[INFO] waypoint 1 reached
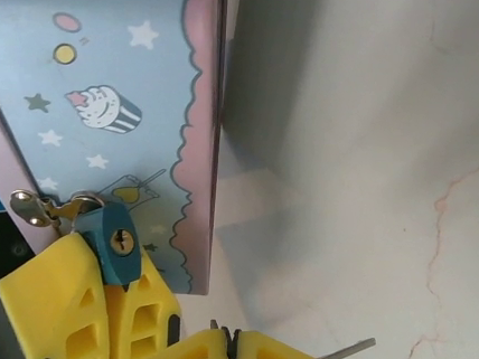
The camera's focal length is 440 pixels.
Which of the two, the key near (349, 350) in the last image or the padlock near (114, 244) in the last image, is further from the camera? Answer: It's the key.
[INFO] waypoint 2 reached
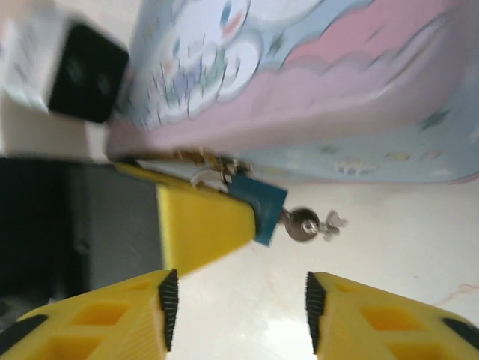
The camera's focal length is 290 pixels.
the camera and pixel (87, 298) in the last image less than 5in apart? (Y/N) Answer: Y.
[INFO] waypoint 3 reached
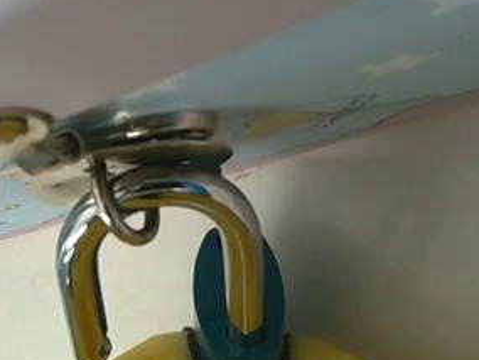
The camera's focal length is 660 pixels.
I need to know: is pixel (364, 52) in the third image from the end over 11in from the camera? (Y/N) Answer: N.
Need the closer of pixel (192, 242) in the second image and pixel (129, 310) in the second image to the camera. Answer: Closer: pixel (129, 310) in the second image
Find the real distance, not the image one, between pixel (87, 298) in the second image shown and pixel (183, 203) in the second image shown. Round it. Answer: roughly 2in
